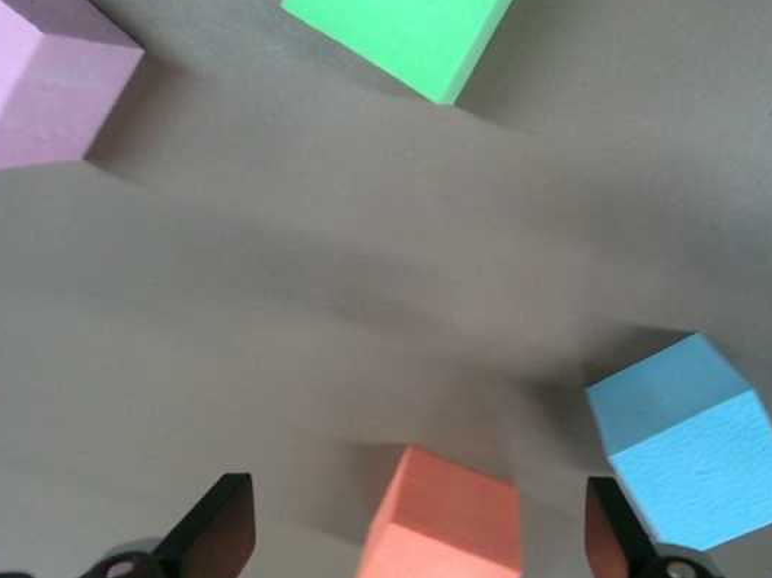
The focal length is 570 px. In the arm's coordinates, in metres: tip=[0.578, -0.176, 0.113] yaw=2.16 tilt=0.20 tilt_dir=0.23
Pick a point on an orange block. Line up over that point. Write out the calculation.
Orange block: at (437, 542)
Spot straight below the gripper: (451, 352)
Gap right in the picture ≈ -0.003 m
Gap up in the picture ≈ -0.065 m
Picture right, in the arm's axes = (cos(yaw), sin(yaw)) = (cos(2.16), sin(2.16)) = (-0.556, 0.831)
Picture up, in the arm's axes = (-sin(yaw), cos(yaw)) = (-0.831, -0.556)
Move = gap right · picture right + gap up · picture up = -0.003 · (-0.556, 0.831) + (-0.065) · (-0.831, -0.556) = (0.056, 0.034) m
New position = tip + move = (0.578, -0.176) + (0.056, 0.034) = (0.634, -0.142) m
Distance to move = √(0.056² + 0.034²) = 0.066 m
Already lined up (within 0.02 m)? 0.066 ≥ 0.02, so no
